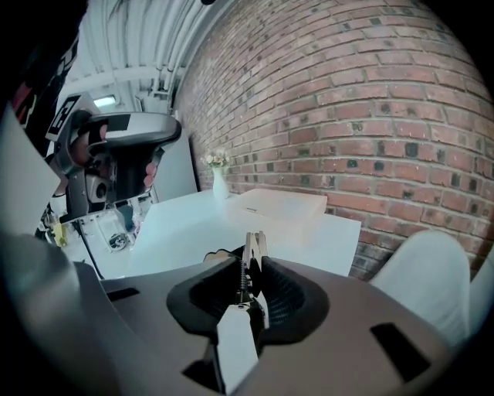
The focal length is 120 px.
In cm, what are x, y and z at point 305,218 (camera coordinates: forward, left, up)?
(26.0, -13.4, -4.7)

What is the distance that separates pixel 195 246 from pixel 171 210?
1.703 ft

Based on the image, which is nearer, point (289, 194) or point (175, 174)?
point (289, 194)

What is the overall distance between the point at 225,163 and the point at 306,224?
0.59m

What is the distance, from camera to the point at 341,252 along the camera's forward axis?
0.22 meters

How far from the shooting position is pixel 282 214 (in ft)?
0.98

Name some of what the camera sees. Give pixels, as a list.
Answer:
- pliers (253, 246)

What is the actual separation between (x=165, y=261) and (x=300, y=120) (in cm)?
64.8

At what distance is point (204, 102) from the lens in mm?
910

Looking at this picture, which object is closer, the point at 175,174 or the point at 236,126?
the point at 236,126

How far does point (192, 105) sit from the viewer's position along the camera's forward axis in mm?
1153

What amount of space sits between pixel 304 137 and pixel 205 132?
1.00 m

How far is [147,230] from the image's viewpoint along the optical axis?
41.5cm

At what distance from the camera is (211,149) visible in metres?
1.03

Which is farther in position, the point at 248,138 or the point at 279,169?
the point at 248,138

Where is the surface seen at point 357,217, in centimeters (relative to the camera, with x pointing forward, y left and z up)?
(32.6, -38.4, -6.2)

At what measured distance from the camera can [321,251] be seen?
23.8 centimetres

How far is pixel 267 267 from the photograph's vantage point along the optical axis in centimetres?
9.4
